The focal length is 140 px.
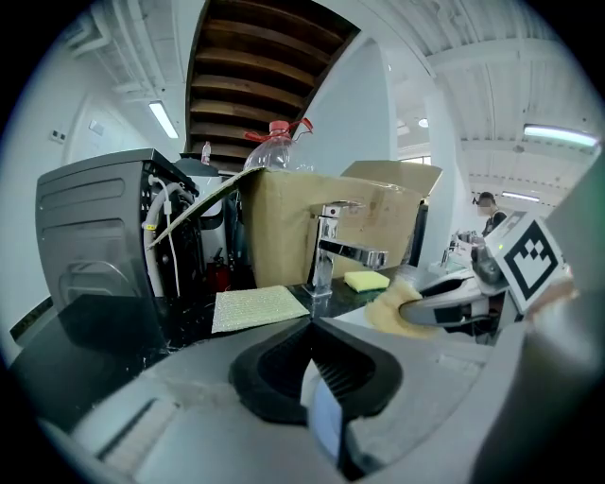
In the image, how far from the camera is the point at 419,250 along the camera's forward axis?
1.202 metres

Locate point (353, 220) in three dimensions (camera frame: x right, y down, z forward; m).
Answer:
(0.110, -0.055, 0.319)

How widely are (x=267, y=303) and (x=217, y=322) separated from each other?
0.075 m

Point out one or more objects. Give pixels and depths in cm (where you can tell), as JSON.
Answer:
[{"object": "plate", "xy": [325, 415]}, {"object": "tan sponge", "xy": [393, 307], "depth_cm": 16.0}]

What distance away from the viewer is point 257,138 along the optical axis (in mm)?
406

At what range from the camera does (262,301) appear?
0.670 ft

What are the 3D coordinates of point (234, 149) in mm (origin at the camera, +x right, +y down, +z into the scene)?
(-927, -1246, 1557)

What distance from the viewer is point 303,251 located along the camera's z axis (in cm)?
29.5

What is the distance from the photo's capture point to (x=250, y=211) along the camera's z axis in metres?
0.318

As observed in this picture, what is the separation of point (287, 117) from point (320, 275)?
1908 mm

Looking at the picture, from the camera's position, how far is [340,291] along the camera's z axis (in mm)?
289

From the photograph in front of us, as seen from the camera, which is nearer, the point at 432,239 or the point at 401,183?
the point at 401,183

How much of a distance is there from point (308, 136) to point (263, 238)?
167.4 cm

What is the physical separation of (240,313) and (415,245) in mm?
1576

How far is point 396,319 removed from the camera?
0.156 meters

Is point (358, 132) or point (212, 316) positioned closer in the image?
point (212, 316)

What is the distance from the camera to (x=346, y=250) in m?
0.184

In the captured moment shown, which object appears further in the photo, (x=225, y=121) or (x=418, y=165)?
(x=225, y=121)
